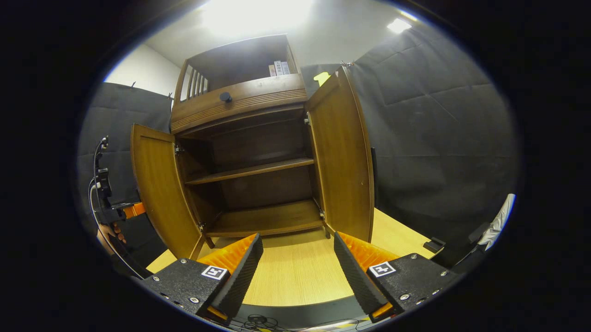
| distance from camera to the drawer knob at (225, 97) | 406 mm |
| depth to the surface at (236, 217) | 698 mm |
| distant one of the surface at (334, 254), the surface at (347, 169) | The surface at (334, 254) |
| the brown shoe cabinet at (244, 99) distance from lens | 453 mm |
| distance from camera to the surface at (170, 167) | 410 mm |
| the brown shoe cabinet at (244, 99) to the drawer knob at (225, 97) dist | 74 mm |
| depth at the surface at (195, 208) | 514 mm |
